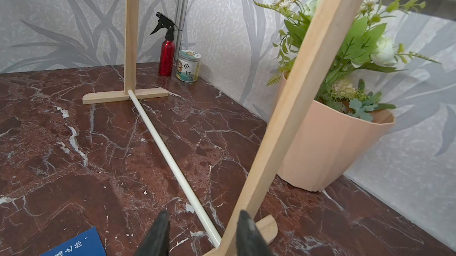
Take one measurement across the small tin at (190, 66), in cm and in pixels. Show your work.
Actual span ≈ 7.8 cm
Edges: (177, 64), (199, 68)
Span in pixels = √((199 − 177)² + (68 − 64)²) = 22 px
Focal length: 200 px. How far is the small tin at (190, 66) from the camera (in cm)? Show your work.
Depth = focal length × actual span / span in pixels = 200 × 7.8 / 22 = 70.9 cm
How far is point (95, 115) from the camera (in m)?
0.463
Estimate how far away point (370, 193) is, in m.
0.454
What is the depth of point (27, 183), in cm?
30.1
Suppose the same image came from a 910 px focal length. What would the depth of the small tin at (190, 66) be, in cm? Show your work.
Depth = focal length × actual span / span in pixels = 910 × 7.8 / 22 = 322.6 cm
